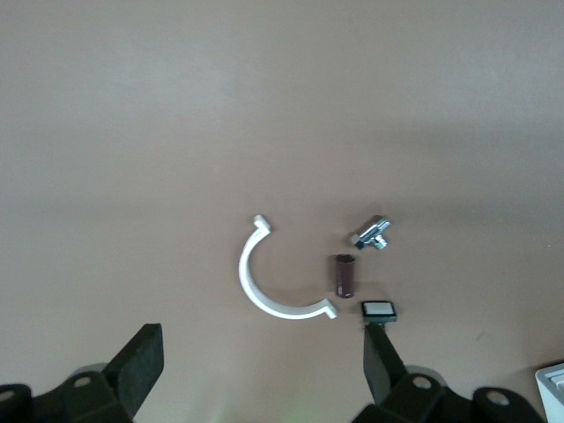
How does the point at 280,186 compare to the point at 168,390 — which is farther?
the point at 168,390

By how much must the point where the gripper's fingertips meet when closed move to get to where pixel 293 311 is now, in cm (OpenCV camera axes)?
(2.3, 9.2, 38.3)

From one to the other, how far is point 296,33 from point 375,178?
0.219 meters

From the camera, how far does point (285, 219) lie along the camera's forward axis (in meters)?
0.513

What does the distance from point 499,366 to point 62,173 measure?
77.0 centimetres

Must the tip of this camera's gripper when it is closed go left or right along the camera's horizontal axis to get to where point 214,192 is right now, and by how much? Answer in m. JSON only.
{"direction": "left", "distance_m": 0.094}

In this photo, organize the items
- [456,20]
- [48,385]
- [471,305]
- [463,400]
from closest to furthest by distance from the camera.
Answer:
[463,400]
[456,20]
[471,305]
[48,385]

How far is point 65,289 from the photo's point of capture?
0.577 metres

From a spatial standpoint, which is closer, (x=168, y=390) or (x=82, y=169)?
(x=82, y=169)

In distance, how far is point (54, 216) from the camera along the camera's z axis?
53.5 centimetres

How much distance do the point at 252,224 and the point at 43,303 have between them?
1.321 feet

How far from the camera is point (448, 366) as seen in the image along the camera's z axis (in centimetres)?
57.7

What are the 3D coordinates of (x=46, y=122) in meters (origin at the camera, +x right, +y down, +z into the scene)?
(-0.345, -0.134, 0.489)

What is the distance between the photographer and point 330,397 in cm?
61.3

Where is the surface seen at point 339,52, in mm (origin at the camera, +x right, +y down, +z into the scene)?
(71, -210, 438)

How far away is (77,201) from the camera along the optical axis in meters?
0.525

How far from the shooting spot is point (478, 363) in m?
0.572

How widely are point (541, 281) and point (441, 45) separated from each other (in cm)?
38.3

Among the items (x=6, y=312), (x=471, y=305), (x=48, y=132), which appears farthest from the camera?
(x=6, y=312)

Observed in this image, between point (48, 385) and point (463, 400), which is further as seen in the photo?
point (48, 385)

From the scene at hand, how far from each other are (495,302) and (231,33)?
55.6 cm

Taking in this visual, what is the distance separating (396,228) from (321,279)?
13.9 centimetres

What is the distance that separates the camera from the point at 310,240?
521 millimetres

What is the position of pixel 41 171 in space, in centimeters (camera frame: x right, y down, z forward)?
(-36.8, -6.7, 51.3)

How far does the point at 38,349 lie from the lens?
2.037 feet

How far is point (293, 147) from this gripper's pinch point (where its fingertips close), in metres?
0.353

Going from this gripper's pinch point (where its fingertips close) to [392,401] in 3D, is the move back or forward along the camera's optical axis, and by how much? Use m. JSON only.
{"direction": "back", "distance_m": 0.069}
